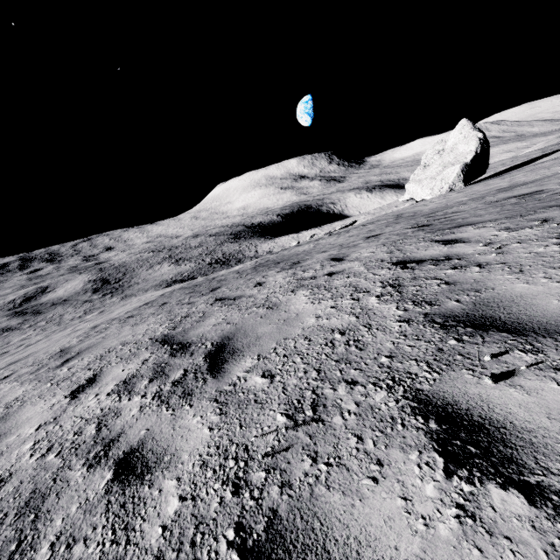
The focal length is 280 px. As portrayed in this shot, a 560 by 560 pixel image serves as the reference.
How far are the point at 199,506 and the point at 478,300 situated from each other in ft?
8.78

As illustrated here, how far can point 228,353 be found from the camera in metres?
3.14

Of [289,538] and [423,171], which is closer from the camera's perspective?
[289,538]

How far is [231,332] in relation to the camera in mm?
3809

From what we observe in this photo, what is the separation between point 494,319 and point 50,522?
3.25 metres

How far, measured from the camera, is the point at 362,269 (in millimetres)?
4676

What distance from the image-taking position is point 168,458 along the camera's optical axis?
1.81 m

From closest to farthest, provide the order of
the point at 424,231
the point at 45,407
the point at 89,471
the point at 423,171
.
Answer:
the point at 89,471
the point at 45,407
the point at 424,231
the point at 423,171

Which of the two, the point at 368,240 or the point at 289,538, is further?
the point at 368,240

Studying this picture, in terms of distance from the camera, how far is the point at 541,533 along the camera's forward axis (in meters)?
0.95

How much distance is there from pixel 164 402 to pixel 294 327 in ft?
5.02

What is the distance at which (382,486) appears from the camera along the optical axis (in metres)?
1.25

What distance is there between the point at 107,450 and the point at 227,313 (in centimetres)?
299

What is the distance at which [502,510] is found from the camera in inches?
41.0

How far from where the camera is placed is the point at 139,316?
26.9 feet

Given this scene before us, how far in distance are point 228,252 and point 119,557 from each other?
7318 centimetres

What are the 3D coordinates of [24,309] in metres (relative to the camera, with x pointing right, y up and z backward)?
(-55.25, -6.35, -60.66)

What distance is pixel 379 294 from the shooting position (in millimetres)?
3406

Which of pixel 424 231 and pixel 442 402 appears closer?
pixel 442 402

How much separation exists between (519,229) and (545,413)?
153 inches

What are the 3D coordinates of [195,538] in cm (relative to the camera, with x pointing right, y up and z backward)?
(-38, -116, -126)

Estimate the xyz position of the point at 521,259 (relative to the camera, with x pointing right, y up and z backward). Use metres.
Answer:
(2.72, 0.23, -3.16)

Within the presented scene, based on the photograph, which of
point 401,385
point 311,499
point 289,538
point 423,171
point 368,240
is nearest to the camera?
point 289,538
